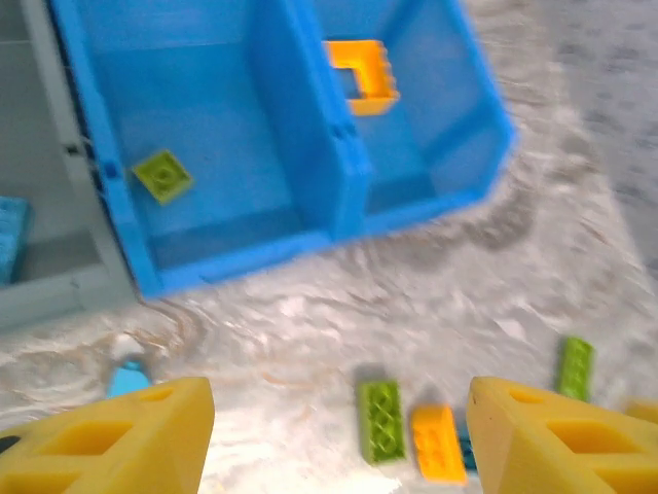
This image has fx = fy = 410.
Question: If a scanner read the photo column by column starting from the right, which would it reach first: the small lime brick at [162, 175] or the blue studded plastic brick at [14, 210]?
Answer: the small lime brick

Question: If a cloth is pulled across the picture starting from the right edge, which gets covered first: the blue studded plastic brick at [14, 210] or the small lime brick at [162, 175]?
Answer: the small lime brick

